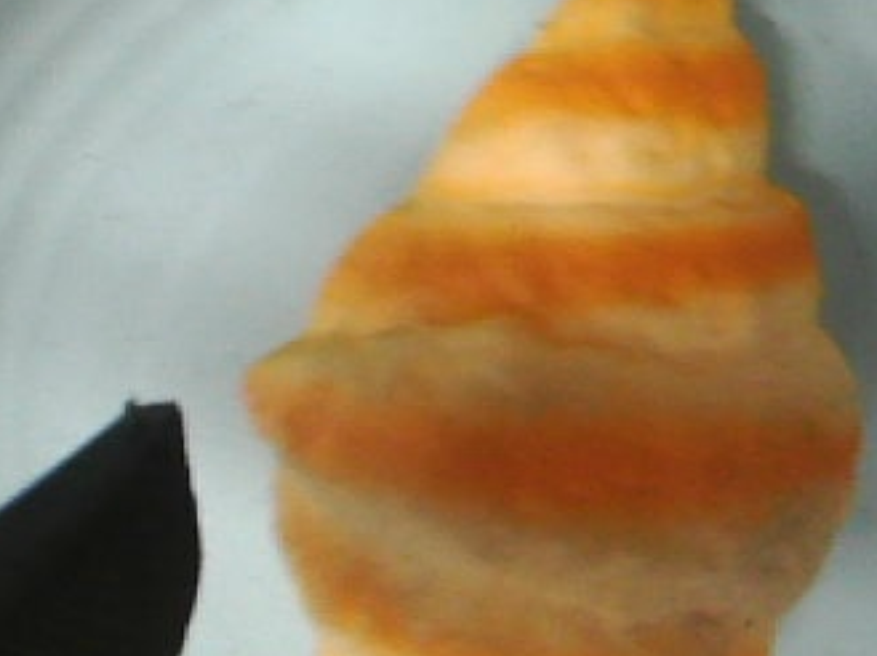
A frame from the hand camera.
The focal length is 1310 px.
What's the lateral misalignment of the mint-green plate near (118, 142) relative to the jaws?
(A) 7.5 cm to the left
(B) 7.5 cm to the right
A

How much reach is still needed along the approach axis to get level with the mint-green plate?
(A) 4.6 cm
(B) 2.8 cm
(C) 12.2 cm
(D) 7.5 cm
D

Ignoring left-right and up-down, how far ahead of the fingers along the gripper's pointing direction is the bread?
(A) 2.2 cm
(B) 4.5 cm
B

